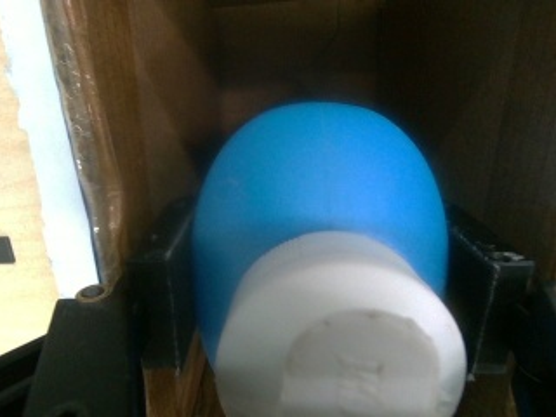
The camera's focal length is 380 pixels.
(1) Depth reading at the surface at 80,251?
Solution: Approximately 26.1 cm.
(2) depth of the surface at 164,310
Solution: The surface at 164,310 sits about 7.5 cm away.
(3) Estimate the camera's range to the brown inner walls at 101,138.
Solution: The depth is 7.3 cm.
